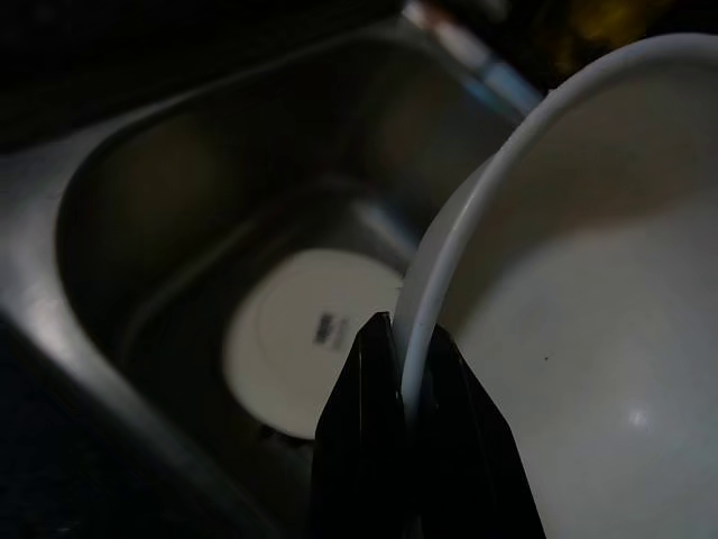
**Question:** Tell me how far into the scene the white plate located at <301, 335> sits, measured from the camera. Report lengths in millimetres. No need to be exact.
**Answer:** Approximately 353 mm

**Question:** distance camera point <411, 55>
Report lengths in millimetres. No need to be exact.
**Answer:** Approximately 378 mm

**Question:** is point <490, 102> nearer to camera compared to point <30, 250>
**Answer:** No

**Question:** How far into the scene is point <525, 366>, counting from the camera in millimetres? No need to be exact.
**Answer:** Approximately 135 mm

